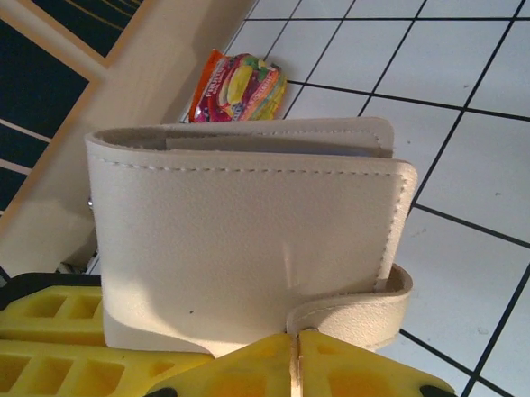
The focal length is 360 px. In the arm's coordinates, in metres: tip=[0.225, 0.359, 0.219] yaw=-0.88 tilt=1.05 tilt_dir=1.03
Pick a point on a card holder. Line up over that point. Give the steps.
Card holder: pixel (244, 226)
Spot straight below the gripper: (444, 387)
Offset right in the picture ≈ 0.007 m (as if seen from straight overhead; perspective puts the point's pixel left of the landing spot)
Offset up in the picture ≈ 0.021 m
Picture right, in the arm's axes = (cos(yaw), sin(yaw)) = (cos(-0.88), sin(-0.88)) = (0.637, -0.771)
Picture up, in the arm's axes = (-sin(yaw), cos(yaw)) = (0.771, 0.637)
Move = offset right * picture right + offset up * picture up = 0.007 * (0.637, -0.771) + 0.021 * (0.771, 0.637) = (0.021, 0.008) m
Goal = tip + move = (0.225, 0.359) + (0.021, 0.008) = (0.246, 0.367) m
Distance to move = sqrt(0.021^2 + 0.008^2) = 0.022 m
Lined up before moving (within 0.02 m)? 0.022 >= 0.02, so no
